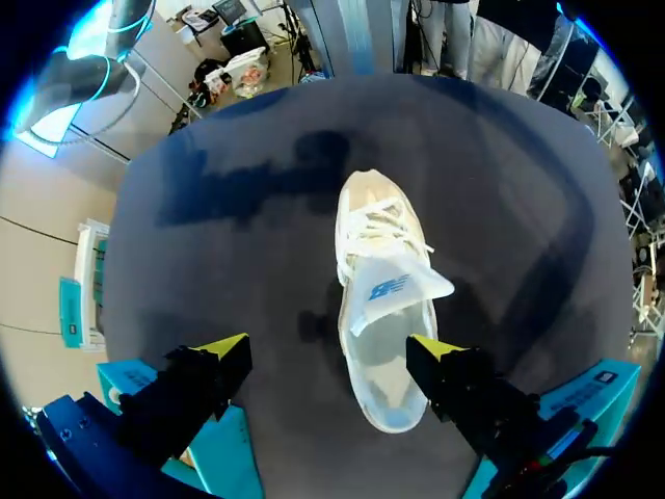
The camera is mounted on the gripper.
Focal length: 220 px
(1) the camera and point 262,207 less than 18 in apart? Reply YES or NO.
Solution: YES.
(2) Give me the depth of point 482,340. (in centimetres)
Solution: Looks like 22.9 cm.
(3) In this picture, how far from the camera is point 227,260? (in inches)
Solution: Depth: 12.9 in.
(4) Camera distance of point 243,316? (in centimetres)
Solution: Roughly 30.5 cm from the viewpoint.
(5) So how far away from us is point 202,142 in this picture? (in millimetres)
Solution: The camera is 404 mm from point 202,142.
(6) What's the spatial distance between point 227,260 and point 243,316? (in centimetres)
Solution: 9.5 cm or so.
